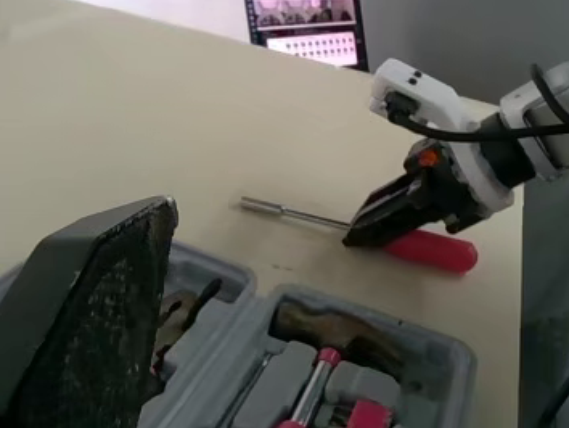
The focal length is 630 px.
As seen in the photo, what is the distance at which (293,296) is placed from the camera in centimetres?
35.3

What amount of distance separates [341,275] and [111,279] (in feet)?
1.085

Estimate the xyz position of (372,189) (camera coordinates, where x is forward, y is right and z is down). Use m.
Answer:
(0.505, 0.072, -0.020)

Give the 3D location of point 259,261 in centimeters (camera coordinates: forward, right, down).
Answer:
(40.7, -1.5, 3.0)

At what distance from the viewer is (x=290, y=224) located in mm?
450

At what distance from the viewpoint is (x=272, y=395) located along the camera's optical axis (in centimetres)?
29.9

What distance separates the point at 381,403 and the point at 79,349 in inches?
9.73

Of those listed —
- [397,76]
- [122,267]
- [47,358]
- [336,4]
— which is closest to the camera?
[47,358]

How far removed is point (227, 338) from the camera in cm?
31.9

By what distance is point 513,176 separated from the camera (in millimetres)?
372

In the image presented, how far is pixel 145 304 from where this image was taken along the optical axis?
93mm

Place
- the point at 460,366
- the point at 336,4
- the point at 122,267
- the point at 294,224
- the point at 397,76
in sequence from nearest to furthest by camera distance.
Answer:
the point at 122,267 → the point at 460,366 → the point at 397,76 → the point at 294,224 → the point at 336,4

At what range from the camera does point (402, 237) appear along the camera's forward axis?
42.3 centimetres

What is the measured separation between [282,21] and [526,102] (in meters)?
0.790

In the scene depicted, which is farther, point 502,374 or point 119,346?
point 502,374

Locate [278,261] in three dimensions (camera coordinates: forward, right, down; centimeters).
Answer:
(41.0, -0.2, 3.0)

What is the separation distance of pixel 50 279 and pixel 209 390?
0.758ft

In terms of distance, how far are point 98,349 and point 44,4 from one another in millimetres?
890

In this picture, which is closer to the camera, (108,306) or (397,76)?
(108,306)

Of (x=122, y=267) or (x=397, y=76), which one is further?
(x=397, y=76)

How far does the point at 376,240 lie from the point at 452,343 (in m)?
0.110

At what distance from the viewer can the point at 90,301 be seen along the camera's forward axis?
0.073m

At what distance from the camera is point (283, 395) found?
29.9 centimetres
